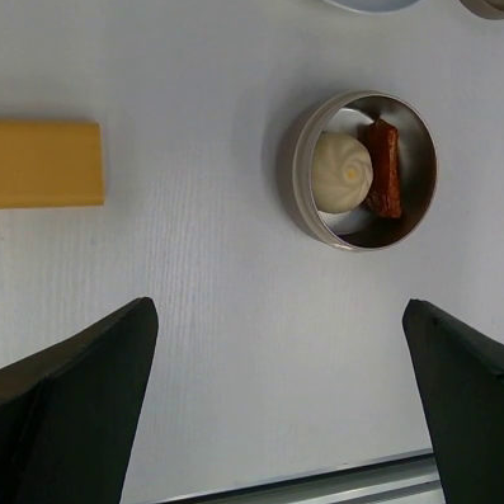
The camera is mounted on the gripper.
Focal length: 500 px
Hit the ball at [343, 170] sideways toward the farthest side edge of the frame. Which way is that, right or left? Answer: left
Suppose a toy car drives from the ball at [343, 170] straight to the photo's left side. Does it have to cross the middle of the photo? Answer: yes
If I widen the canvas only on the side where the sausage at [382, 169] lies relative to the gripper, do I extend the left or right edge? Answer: right
